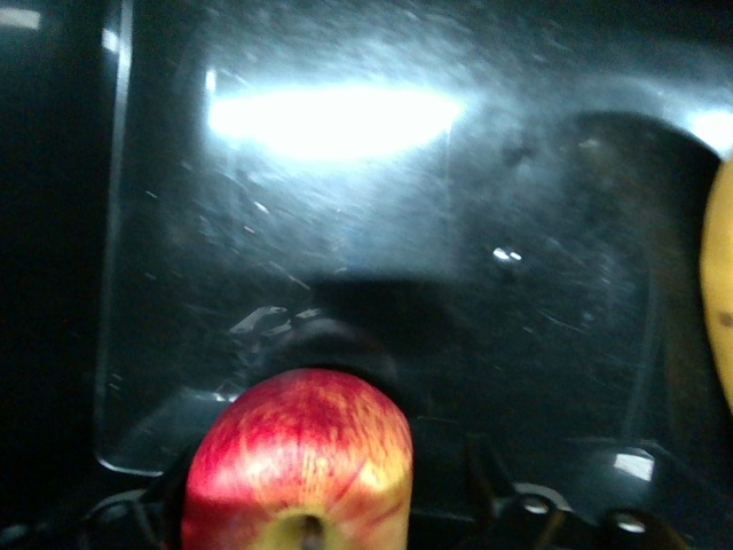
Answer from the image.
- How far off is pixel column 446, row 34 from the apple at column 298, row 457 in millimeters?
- 146mm
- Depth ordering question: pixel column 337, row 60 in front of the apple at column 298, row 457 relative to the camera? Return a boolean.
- False
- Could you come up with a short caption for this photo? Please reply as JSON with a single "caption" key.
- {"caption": "A red and yellow apple on a shiny black surface"}
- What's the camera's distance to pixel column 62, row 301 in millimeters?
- 154mm
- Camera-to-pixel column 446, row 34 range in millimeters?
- 155mm
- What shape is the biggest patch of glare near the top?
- It is a long, flattened oval stretched sideways.
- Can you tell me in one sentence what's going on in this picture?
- A red apple with yellow streaks sits at the bottom of the view on a glossy, scuffed dark surface, with part of a curved yellow fruit that looks like a banana at the right edge.
